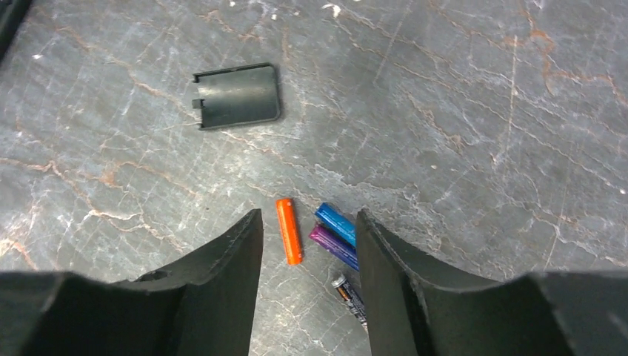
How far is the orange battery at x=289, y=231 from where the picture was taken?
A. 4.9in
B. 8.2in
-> B. 8.2in
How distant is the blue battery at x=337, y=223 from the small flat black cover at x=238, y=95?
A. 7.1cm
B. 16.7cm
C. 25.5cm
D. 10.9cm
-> D. 10.9cm
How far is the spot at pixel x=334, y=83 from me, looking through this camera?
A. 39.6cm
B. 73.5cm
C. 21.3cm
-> C. 21.3cm
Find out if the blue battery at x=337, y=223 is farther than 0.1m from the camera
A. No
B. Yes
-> B. Yes
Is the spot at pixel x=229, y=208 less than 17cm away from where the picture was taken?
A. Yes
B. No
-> B. No
